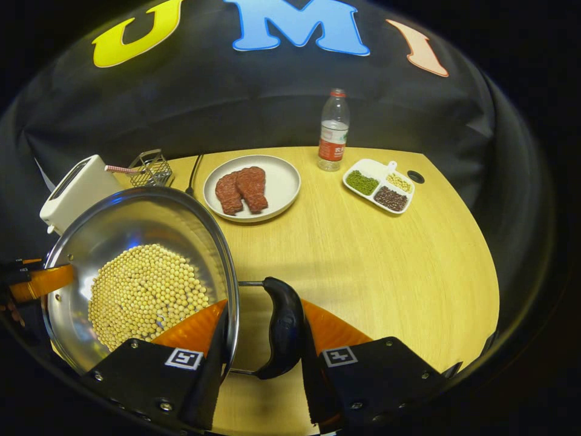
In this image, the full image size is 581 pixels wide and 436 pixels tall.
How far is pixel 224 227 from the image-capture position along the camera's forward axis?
35.6cm

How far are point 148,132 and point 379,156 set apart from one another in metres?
0.69

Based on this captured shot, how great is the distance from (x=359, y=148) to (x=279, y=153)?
252mm

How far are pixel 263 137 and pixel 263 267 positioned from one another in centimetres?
41.5

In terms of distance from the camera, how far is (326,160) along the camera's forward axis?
1.441 ft

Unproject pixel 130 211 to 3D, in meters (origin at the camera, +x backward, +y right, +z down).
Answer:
(-0.165, -0.179, -0.011)

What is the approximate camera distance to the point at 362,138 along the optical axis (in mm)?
528

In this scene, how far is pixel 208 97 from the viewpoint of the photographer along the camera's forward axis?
14.95 inches

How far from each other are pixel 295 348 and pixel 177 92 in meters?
0.59

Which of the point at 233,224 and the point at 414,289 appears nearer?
the point at 414,289

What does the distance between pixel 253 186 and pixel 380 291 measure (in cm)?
32.8

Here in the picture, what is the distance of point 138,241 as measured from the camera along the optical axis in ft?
0.60

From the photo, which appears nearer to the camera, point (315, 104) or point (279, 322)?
point (279, 322)

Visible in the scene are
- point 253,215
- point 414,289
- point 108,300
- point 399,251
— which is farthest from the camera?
point 253,215

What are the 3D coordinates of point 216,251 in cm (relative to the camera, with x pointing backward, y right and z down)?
(-12.7, -5.2, 2.7)

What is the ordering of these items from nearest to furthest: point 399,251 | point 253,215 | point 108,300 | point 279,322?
1. point 279,322
2. point 108,300
3. point 399,251
4. point 253,215

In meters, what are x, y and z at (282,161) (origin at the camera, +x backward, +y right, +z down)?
(-0.443, -0.015, -0.150)

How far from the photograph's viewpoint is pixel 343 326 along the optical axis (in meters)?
0.09

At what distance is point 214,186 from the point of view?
406 millimetres

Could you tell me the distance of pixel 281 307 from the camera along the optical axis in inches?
4.03

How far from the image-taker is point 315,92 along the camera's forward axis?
0.41 metres

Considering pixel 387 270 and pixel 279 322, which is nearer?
pixel 279 322
